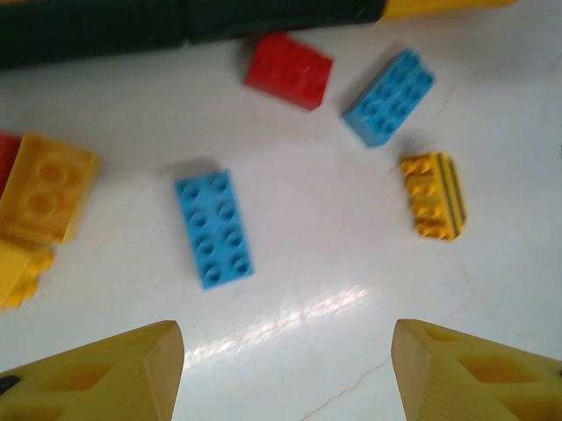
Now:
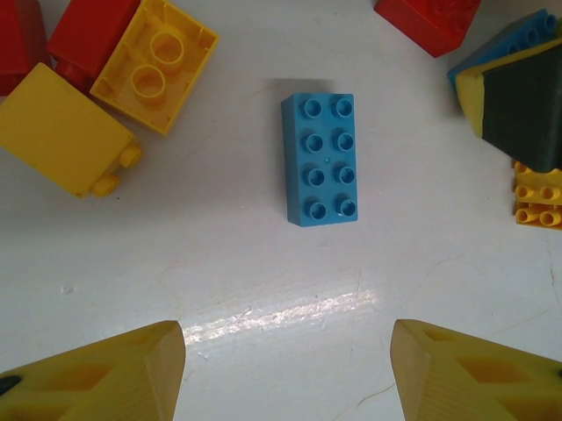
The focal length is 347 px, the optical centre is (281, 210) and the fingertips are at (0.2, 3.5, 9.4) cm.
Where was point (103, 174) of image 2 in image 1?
[12, 290]
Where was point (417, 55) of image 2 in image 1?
[295, 112]
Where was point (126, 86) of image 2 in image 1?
[21, 211]
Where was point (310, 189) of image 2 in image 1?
[205, 257]
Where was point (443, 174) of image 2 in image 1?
[338, 209]
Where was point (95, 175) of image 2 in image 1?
[7, 292]
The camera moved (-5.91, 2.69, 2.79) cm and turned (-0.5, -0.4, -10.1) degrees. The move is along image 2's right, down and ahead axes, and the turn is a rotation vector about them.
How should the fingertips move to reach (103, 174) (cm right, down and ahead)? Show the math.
Same point in image 1: (12, 290)
Lens distortion: small
Without the rotation = (12, 290) rotated by (0.5, 0.4, 10.1) degrees = (7, 239)
Disparity in x = 7 - 103 = -96 px
Pixels from centre = 7 - 281 = -274 px
Depth = (focal length · move right - pixels from centre · move ahead) / disparity = (347 · (-5.91) - (-274) · 2.79) / (-96) = (-2050.77 - (-764.46)) / (-96) = -1286.31 / (-96) = 13.4 cm
Right of the camera = (x - centre x) · depth / focal length = (103 - 281) · 13.4 / 347 = -6.9 cm
Down from the camera = (y - centre y) · depth / focal length = (174 - 210) · 13.4 / 347 = -1.4 cm
From the fingertips = (right, down, depth) - fingertips = (-6.9, -1.4, 13.4) - (0.2, 3.5, 9.4) = (-7.1, -4.9, 4.0) cm
Would closing now pinch that exact spot? no
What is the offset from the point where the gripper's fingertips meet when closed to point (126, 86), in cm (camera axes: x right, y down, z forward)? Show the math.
Same point in image 1: (21, 211)
Lens distortion: small
Without the rotation = (21, 211) rotated by (0.5, 0.4, 10.1) degrees = (29, 163)
Disparity in x = 29 - 126 = -97 px
Pixels from centre = 29 - 281 = -252 px
Depth = (focal length · move right - pixels from centre · move ahead) / disparity = (347 · (-5.91) - (-252) · 2.79) / (-97) = (-2050.77 - (-703.08)) / (-97) = -1347.69 / (-97) = 13.9 cm
Right of the camera = (x - centre x) · depth / focal length = (126 - 281) · 13.9 / 347 = -6.2 cm
Down from the camera = (y - centre y) · depth / focal length = (86 - 210) · 13.9 / 347 = -5.0 cm
From the fingertips = (right, down, depth) - fingertips = (-6.2, -5.0, 13.9) - (0.2, 3.5, 9.4) = (-6.4, -8.5, 4.5) cm
Would closing now pinch that exact spot? no
